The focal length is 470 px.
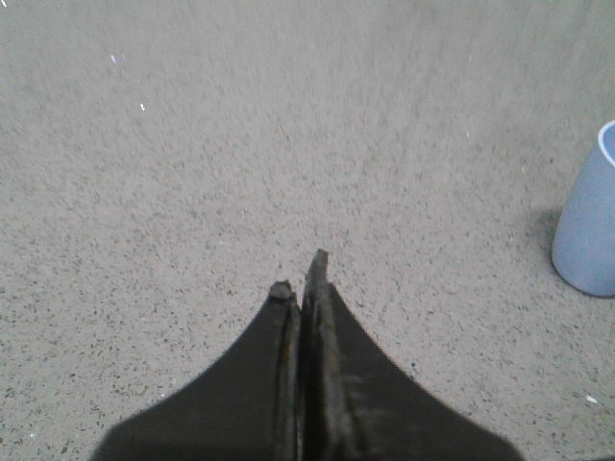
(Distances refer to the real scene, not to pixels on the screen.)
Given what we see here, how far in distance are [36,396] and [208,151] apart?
0.775 ft

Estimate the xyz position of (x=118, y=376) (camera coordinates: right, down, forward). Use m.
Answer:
(-0.112, 0.099, 0.281)

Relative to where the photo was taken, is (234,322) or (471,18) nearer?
(234,322)

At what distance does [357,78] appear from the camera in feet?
1.751

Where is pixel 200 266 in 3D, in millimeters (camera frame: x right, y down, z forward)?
(-78, 41, 340)

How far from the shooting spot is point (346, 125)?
0.469 meters

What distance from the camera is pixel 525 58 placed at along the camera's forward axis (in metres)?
0.582

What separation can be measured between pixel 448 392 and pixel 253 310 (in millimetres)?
131

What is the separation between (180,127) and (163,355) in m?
0.239

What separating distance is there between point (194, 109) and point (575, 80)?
432mm

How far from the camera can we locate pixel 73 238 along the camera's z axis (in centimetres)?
35.4

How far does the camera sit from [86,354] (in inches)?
11.41

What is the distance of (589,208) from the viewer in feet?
0.976

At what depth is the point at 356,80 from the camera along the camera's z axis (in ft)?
1.745

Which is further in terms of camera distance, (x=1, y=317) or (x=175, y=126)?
(x=175, y=126)

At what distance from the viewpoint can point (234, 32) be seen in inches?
23.61

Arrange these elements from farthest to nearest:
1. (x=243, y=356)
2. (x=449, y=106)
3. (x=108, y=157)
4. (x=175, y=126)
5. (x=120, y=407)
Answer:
(x=449, y=106) > (x=175, y=126) > (x=108, y=157) > (x=120, y=407) > (x=243, y=356)

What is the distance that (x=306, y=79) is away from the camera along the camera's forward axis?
0.529m

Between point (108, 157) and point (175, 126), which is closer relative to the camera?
point (108, 157)

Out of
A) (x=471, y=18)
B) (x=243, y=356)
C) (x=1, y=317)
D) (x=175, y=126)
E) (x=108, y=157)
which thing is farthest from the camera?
(x=471, y=18)

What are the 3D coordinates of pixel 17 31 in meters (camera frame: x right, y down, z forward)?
(-0.355, -0.217, 0.579)

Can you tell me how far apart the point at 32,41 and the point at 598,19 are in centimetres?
74.6
